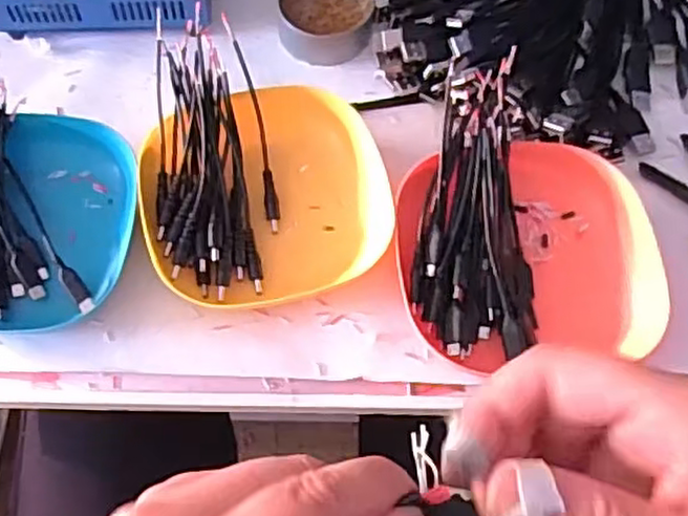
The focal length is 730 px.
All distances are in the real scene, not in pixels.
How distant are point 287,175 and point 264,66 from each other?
9.3 cm

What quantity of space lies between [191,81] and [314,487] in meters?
0.310

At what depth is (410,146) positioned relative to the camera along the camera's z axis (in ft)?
1.532

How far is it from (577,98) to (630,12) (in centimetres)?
10.3

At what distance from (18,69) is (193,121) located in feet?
0.494

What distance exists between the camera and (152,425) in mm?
413

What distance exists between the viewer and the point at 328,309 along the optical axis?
1.367 feet

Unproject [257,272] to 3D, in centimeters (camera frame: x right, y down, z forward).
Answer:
(-5.1, 0.8, 41.7)

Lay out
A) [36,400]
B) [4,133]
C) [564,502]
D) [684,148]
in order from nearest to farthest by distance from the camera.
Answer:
[564,502] < [36,400] < [4,133] < [684,148]

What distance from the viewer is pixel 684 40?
51.1 centimetres

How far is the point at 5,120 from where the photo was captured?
1.405 ft

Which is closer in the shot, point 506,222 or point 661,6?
point 506,222

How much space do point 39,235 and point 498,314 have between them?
0.875ft

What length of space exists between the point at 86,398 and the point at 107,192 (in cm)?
13.1

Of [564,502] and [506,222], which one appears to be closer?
[564,502]

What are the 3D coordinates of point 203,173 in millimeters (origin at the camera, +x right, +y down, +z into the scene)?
(-84, -50, 427)

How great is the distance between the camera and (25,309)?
40.6 cm

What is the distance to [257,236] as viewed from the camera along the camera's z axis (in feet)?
1.402

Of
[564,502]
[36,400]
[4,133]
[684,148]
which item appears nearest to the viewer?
[564,502]

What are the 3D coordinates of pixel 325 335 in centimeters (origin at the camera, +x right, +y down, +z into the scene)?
(-1.2, 4.3, 41.1)

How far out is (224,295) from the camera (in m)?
0.410

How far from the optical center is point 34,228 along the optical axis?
41.9 cm

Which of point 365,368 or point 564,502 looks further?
point 365,368
